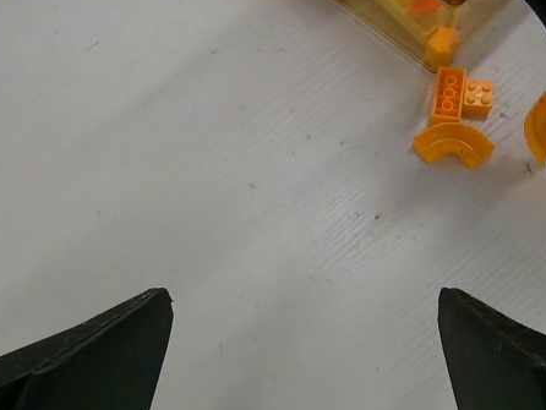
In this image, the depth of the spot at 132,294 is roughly 27.3 cm.
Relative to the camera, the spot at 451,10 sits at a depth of 22.5 cm.
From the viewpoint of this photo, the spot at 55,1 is 34.9 cm away.
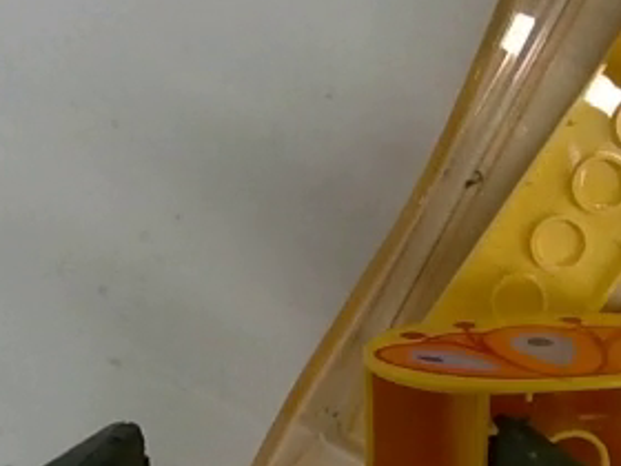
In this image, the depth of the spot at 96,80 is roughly 23.7 cm.
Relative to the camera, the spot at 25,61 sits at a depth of 24.1 cm.
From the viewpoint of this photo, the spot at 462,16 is 21.3 cm away.
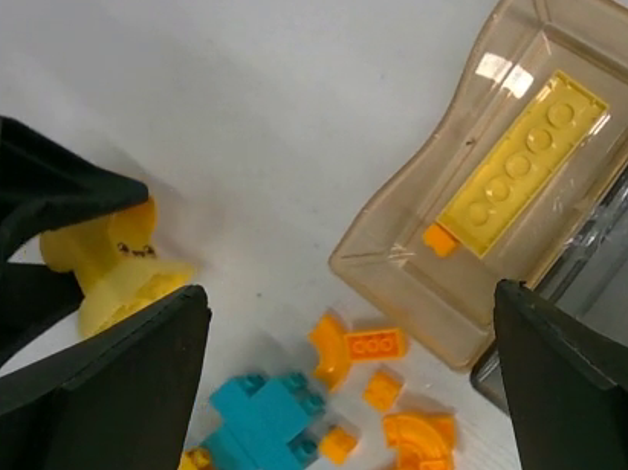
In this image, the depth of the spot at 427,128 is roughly 32.4 cm.
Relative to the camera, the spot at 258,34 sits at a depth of 37.0 cm.
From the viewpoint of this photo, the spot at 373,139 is 33.8 cm away.
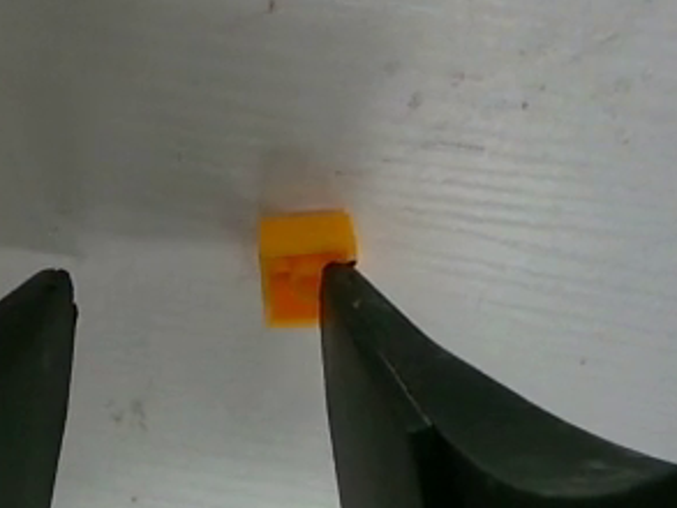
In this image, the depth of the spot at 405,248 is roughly 16.3 cm.
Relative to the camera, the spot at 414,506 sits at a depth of 7.9 cm.
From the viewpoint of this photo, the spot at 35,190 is 15.0 cm away.
